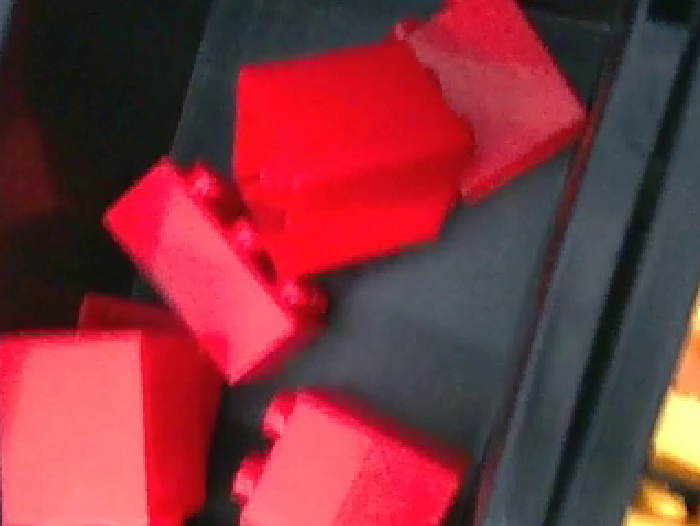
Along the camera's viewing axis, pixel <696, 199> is thirteen centimetres out.
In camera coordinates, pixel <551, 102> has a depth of nineteen centimetres.
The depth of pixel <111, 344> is sixteen centimetres.
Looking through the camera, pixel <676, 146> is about thirteen centimetres away.
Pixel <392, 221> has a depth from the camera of nineteen centimetres.
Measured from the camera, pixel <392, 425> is twenty centimetres away.
